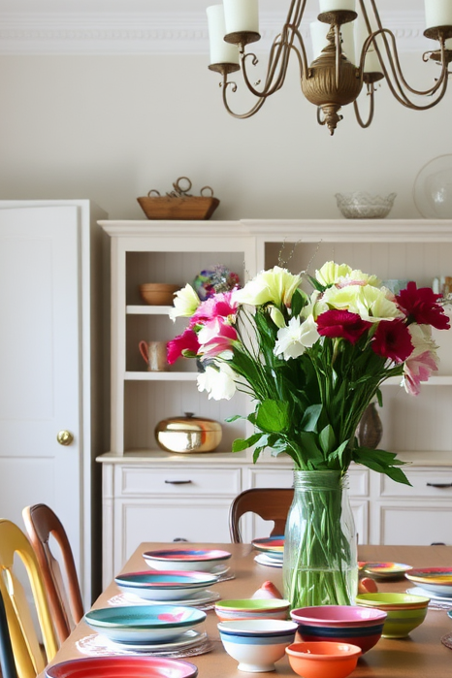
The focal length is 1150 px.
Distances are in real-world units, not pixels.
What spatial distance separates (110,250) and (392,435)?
5.61ft

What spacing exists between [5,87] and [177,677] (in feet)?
15.0

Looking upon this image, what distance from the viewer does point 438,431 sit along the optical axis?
19.1 feet

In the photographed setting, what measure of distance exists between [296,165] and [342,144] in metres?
0.26

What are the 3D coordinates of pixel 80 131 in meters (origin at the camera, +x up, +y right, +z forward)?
(1.04, -0.74, 5.91)

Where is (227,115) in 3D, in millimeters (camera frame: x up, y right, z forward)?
(1099, 6, 5850)

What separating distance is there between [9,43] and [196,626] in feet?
13.9

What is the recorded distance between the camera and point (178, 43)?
588 centimetres

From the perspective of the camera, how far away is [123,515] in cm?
537

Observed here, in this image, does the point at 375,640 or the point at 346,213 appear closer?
the point at 375,640

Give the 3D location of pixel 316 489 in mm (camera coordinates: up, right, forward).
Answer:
(-306, 185, 2316)

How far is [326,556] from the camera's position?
234 cm

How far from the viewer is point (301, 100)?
19.3 feet

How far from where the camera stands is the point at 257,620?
218 cm

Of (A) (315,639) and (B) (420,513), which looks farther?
(B) (420,513)

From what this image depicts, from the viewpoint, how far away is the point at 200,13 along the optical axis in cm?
578

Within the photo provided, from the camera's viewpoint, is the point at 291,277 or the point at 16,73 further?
the point at 16,73

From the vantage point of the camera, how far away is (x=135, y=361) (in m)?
5.95

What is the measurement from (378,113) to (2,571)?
398 cm

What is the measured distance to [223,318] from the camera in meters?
2.32

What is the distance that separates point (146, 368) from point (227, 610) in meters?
3.60
